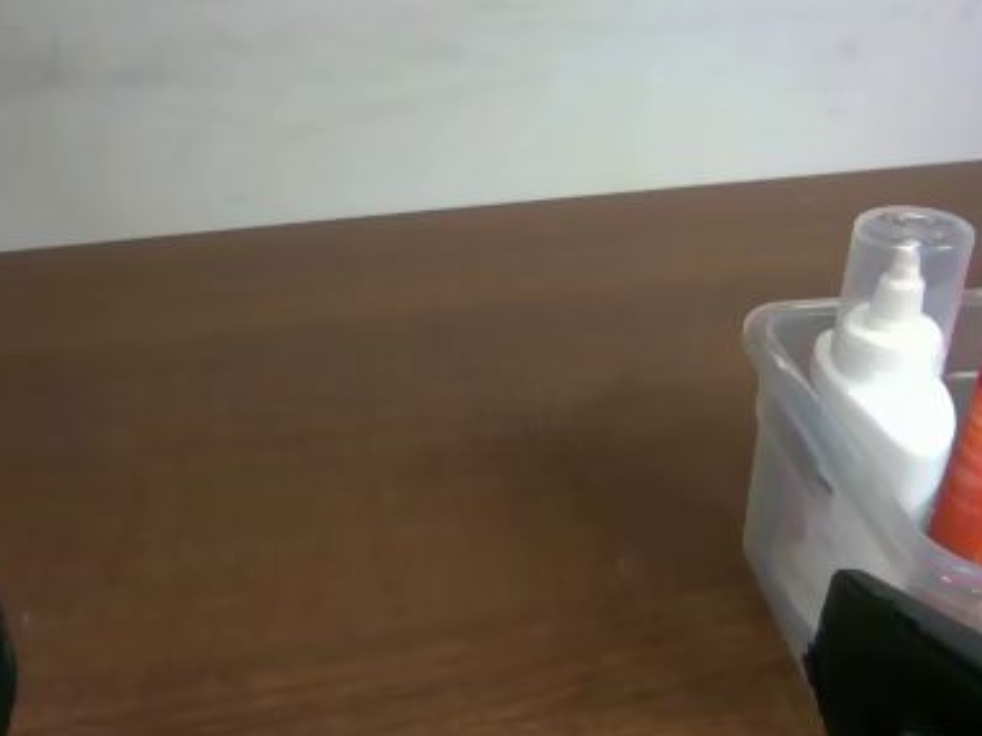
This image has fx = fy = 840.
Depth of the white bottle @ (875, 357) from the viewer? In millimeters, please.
About 245 millimeters.
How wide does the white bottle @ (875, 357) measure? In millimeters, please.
About 32 millimeters.
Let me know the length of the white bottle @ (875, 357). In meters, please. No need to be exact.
About 0.07 meters.
